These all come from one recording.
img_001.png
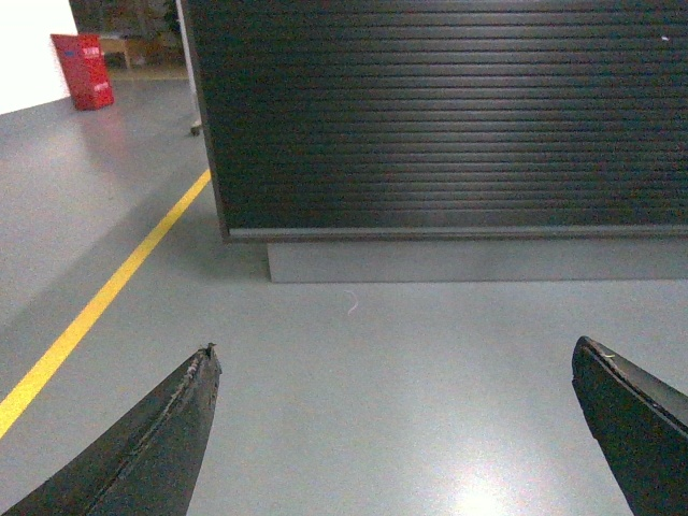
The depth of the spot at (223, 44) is 850 millimeters.
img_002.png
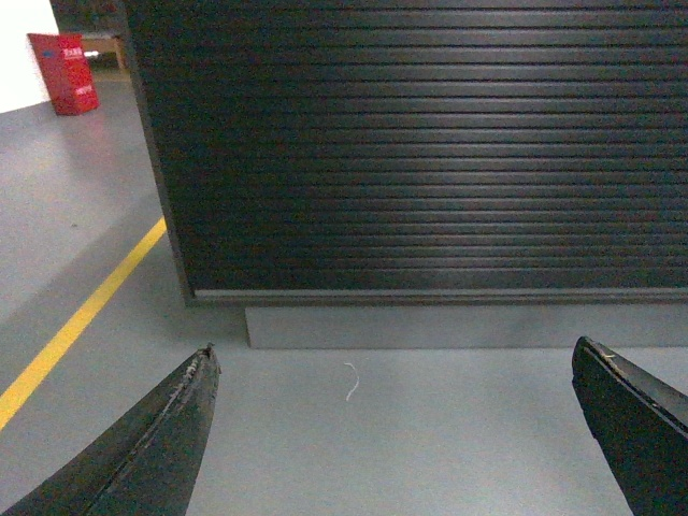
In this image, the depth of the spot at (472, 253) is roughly 748 millimeters.
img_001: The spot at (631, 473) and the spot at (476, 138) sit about 935 millimeters from each other.
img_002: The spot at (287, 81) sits 627 millimeters from the camera.
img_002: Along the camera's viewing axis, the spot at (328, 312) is 874 millimeters out.
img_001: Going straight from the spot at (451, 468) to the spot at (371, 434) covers 152 millimeters.
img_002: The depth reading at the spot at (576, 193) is 701 millimeters.
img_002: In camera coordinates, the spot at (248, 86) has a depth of 630 millimeters.
